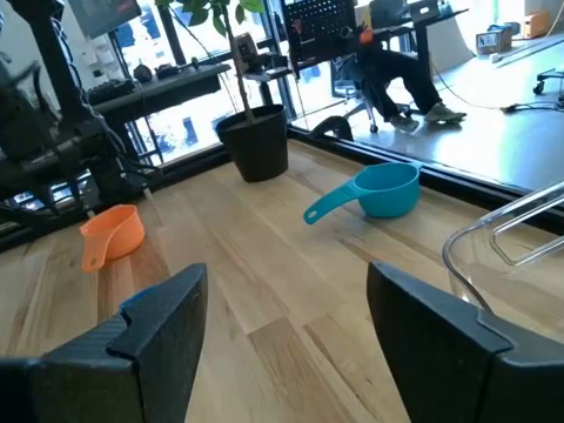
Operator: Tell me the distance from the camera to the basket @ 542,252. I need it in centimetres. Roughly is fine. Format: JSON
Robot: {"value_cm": 33}
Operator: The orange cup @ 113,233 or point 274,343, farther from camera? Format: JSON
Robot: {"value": "orange cup @ 113,233"}
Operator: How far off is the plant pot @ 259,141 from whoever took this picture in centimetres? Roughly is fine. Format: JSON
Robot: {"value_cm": 59}
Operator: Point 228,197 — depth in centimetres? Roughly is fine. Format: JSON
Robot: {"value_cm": 60}
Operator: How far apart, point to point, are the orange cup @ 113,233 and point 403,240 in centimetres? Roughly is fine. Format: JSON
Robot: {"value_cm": 36}
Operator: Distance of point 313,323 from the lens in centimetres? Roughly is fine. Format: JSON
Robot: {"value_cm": 32}
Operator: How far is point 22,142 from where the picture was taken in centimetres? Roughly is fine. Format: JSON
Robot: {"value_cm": 42}
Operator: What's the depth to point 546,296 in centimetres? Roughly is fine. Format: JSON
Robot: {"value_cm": 29}
